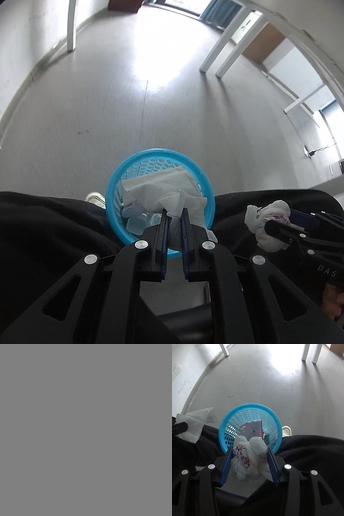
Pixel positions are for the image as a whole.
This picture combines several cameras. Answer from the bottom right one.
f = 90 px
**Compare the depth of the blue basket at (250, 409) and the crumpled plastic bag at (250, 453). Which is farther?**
the blue basket

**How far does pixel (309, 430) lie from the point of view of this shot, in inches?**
23.8 in

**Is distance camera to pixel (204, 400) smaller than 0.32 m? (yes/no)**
no

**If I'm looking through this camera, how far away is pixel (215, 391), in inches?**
30.3 in

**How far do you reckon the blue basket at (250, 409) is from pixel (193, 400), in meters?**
0.745 m

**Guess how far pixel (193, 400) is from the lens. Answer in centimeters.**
77.1 cm

